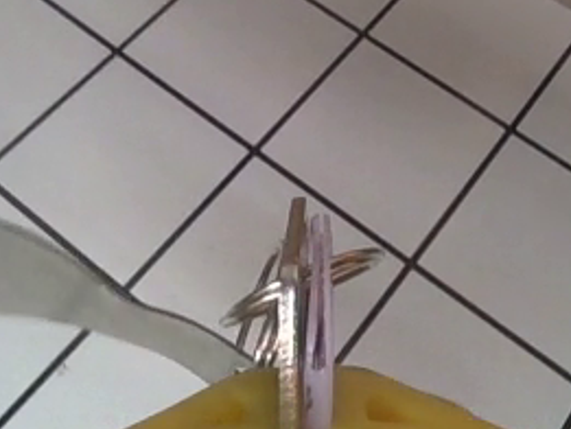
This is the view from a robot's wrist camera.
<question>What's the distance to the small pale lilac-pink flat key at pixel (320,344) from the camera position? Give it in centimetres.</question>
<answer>8.3 centimetres</answer>
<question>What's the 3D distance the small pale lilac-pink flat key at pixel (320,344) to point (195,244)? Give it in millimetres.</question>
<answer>353 millimetres</answer>
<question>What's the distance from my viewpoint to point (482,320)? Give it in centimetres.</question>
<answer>42.6 centimetres</answer>
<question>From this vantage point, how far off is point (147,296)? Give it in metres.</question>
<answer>0.420 metres</answer>
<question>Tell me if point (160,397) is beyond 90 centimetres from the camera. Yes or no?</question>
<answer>no</answer>
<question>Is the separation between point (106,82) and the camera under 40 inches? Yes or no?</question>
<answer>yes</answer>
